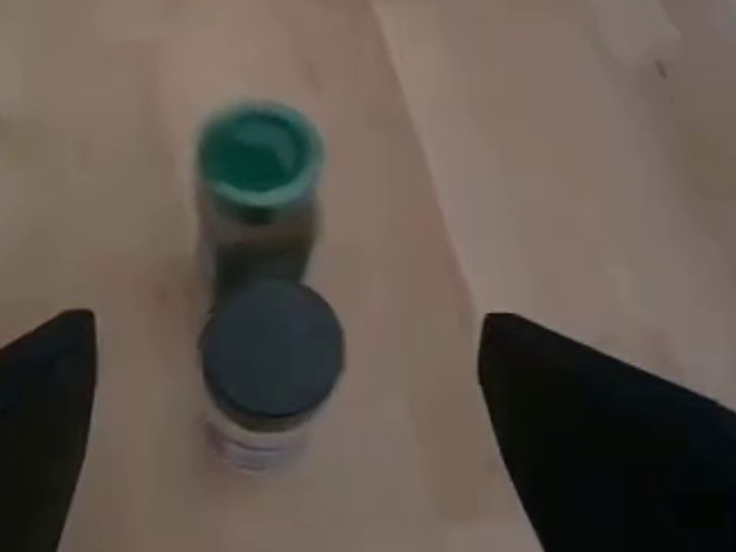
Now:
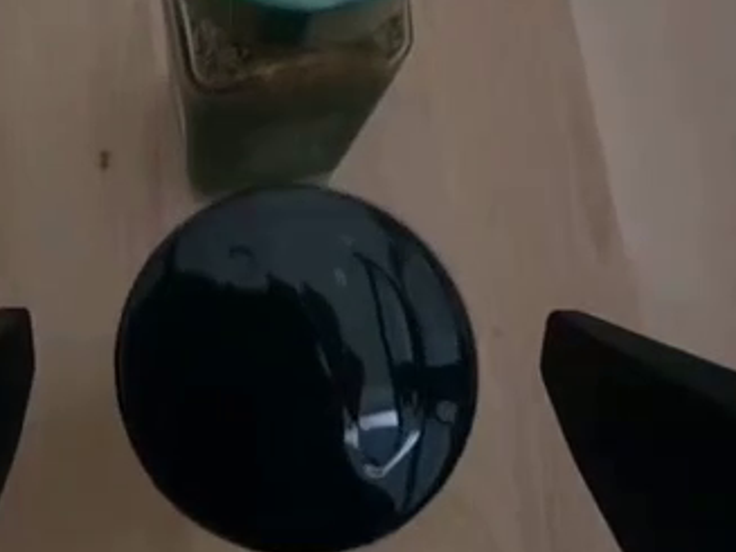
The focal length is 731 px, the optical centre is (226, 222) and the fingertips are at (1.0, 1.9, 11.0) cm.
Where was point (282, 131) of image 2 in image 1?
[264, 264]
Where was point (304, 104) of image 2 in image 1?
[274, 248]
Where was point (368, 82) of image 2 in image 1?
[302, 236]
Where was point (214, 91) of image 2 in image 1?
[231, 244]
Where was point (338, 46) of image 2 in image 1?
[284, 220]
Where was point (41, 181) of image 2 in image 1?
[120, 310]
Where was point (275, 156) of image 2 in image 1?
[262, 272]
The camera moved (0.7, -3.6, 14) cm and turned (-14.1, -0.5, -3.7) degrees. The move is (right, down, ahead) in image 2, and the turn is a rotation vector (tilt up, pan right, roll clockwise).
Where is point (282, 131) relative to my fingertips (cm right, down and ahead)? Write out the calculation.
In image 1: (264, 264)
Lens distortion: small
With the camera's turn undone = (264, 264) rotated by (14.1, 0.5, 3.7) degrees = (274, 85)
Parallax in y = 85 - 131 = -46 px
Pixels from centre = 85 - 222 = -137 px
Depth = (focal length * move down - pixels from centre * move ahead) / parallax = (731 * (-3.6) - (-137) * 14) / (-46) = (-2631.6 - (-1918)) / (-46) = -713.6 / (-46) = 15.5 cm
Right of the camera = (x - centre x) * depth / focal length = (282 - 226) * 15.5 / 731 = 1.2 cm
Down from the camera = (y - centre y) * depth / focal length = (131 - 222) * 15.5 / 731 = -1.9 cm
Offset = (right, down, depth) - fingertips = (1.2, -1.9, 15.5) - (1.0, 1.9, 11.0) = (0.2, -3.8, 4.5) cm
Between the fingers? no
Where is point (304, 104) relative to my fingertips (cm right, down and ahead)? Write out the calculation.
In image 1: (274, 248)
Lens distortion: small
With the camera's turn undone = (274, 248) rotated by (14.1, 0.5, 3.7) degrees = (286, 69)
Parallax in y = 69 - 104 = -35 px
Pixels from centre = 69 - 222 = -153 px
Depth = (focal length * move down - pixels from centre * move ahead) / parallax = (731 * (-3.6) - (-153) * 14) / (-35) = (-2631.6 - (-2142)) / (-35) = -489.6 / (-35) = 14.0 cm
Right of the camera = (x - centre x) * depth / focal length = (304 - 226) * 14.0 / 731 = 1.5 cm
Down from the camera = (y - centre y) * depth / focal length = (104 - 222) * 14.0 / 731 = -2.3 cm
Offset = (right, down, depth) - fingertips = (1.5, -2.3, 14.0) - (1.0, 1.9, 11.0) = (0.5, -4.2, 3.0) cm
Between the fingers? no
